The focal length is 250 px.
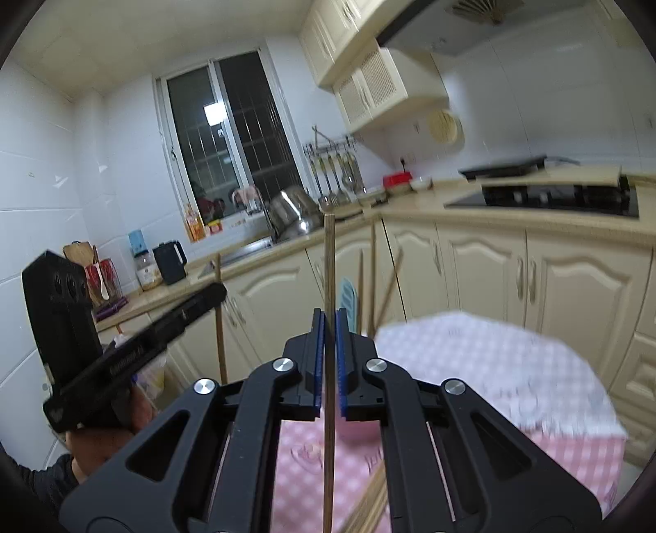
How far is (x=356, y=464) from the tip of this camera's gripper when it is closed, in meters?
0.230

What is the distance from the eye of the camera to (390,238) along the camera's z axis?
52.12 inches

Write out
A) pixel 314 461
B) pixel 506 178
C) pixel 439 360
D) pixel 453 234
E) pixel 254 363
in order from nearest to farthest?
pixel 314 461
pixel 439 360
pixel 506 178
pixel 453 234
pixel 254 363

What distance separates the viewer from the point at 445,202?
103.4cm

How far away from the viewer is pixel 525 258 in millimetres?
586

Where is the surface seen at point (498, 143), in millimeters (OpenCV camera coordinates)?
(873, -569, 1015)

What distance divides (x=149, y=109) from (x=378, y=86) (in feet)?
5.249

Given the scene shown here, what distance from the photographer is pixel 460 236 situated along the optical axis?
837mm

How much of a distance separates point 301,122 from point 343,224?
957 millimetres

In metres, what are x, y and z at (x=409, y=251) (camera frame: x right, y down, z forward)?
(0.388, -0.003, 1.201)

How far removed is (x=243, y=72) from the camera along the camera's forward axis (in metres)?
1.544

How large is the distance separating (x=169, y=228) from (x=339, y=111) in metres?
1.514

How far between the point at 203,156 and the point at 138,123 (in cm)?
61.5

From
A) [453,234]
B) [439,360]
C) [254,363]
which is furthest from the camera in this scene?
[254,363]

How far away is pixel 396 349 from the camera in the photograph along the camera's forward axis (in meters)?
0.407

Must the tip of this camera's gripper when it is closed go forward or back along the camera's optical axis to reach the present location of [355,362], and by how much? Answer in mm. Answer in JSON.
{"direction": "back", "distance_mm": 43}

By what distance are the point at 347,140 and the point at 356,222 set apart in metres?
0.876

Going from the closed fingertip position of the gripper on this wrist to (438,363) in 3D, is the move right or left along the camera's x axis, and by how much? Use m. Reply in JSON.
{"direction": "right", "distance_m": 0.163}

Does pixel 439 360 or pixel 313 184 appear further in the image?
pixel 313 184

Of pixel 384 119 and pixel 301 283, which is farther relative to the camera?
pixel 384 119

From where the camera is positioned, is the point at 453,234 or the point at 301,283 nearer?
the point at 453,234

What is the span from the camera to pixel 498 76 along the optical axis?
0.799 m

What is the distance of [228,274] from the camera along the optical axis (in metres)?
1.111

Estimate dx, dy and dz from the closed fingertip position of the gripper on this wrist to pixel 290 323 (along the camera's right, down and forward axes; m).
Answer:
(-0.202, 0.322, 1.114)

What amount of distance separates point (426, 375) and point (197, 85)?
7.250ft

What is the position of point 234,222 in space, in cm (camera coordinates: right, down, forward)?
(-67.2, -21.5, 168.3)

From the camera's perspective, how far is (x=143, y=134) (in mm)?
1277
